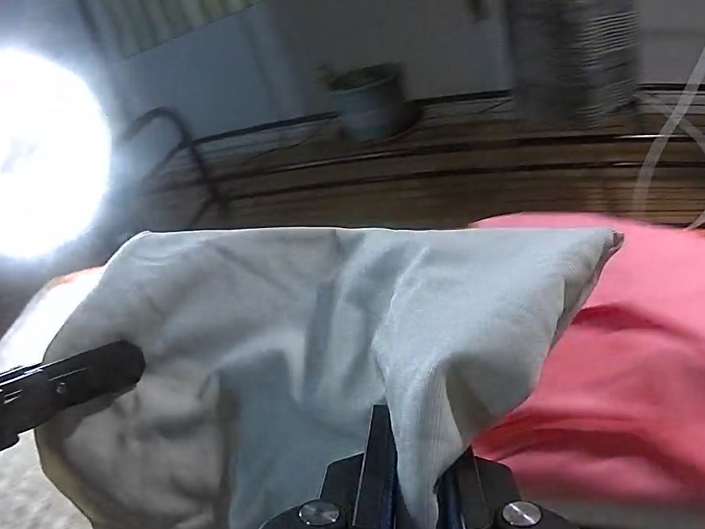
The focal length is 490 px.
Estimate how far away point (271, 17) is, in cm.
125.2
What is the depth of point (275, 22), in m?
1.264
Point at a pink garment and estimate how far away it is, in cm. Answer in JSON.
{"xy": [680, 375], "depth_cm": 22.1}
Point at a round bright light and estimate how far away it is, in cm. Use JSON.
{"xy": [17, 155], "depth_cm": 49.2}
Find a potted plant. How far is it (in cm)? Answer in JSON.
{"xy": [366, 99], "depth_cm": 81.0}
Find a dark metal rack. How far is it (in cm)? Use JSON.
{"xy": [567, 166], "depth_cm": 108.5}
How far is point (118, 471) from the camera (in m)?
0.150
